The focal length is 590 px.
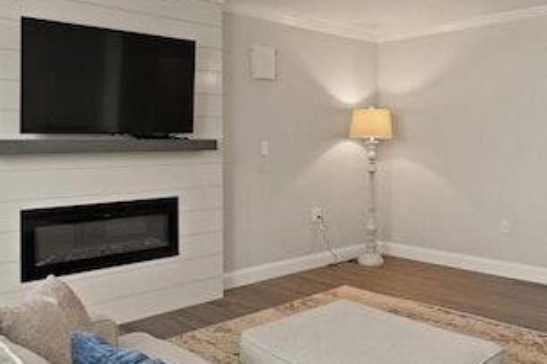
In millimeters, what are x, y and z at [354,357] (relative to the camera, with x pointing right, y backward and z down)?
(303, -2197, 644)

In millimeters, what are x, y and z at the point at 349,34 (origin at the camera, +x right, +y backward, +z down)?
(775, -5829, -1501)

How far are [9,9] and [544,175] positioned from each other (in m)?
4.26

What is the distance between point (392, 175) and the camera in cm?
617

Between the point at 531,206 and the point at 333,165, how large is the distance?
1860 mm

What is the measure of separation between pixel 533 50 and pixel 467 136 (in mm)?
979

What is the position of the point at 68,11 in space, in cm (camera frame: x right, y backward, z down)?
(-129, -371, -109)

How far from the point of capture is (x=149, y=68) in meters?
4.03

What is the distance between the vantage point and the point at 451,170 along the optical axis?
5.61 m

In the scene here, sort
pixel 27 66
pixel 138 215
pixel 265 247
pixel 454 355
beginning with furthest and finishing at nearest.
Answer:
1. pixel 265 247
2. pixel 138 215
3. pixel 27 66
4. pixel 454 355

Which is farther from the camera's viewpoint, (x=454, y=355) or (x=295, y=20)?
(x=295, y=20)

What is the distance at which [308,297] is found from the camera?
459 cm

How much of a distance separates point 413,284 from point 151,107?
8.58 ft

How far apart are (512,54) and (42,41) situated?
12.6 ft

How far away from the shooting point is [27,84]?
3494mm

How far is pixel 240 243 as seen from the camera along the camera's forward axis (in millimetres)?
5039

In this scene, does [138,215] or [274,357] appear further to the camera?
[138,215]

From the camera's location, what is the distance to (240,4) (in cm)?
482

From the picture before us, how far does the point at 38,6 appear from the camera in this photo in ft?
11.8

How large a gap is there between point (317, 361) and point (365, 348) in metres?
0.21

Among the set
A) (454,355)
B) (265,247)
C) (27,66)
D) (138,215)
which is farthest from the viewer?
(265,247)

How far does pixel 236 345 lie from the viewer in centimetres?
357

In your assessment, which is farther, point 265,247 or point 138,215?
point 265,247
